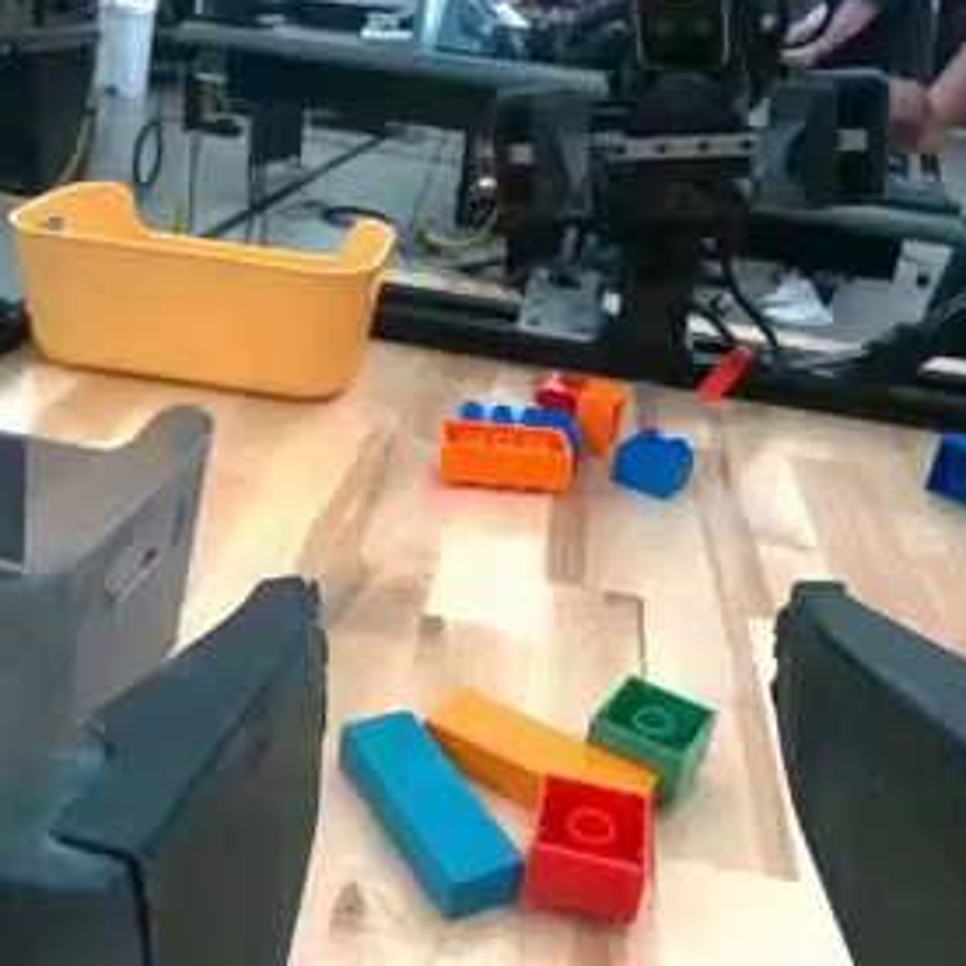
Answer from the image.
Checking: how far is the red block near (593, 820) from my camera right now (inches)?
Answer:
roughly 12.6 inches
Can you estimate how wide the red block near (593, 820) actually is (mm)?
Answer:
roughly 32 millimetres
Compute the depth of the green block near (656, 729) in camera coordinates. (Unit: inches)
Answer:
roughly 14.3 inches
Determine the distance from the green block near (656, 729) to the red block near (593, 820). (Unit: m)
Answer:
roughly 0.052 metres
